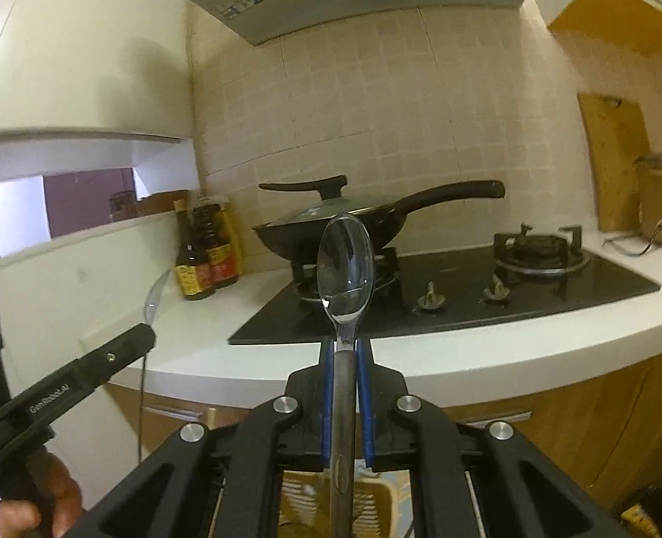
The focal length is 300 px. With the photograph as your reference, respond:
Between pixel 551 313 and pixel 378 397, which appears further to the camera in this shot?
pixel 551 313

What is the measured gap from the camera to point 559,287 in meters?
0.38

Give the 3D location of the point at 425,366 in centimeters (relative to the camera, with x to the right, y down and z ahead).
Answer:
(10.2, 10.7, 30.2)

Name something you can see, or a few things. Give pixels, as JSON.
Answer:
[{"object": "slotted utensil holder", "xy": [377, 498]}]

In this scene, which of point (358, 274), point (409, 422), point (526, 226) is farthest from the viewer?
point (526, 226)

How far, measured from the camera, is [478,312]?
37.6cm

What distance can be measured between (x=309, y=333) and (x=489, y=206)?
2.141 ft

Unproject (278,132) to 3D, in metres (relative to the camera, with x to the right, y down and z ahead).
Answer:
(-0.167, -0.422, 0.847)

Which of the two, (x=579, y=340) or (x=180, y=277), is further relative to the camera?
(x=180, y=277)

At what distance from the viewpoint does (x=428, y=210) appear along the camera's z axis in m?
0.81

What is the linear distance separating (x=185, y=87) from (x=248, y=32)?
12.23 inches

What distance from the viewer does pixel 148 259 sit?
69.0cm

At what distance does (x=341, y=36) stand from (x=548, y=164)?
740 mm

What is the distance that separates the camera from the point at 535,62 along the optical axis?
590 millimetres

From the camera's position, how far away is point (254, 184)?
91.0cm

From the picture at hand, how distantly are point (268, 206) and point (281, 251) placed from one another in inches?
15.97

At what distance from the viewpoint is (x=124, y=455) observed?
0.46m

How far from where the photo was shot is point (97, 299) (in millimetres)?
514
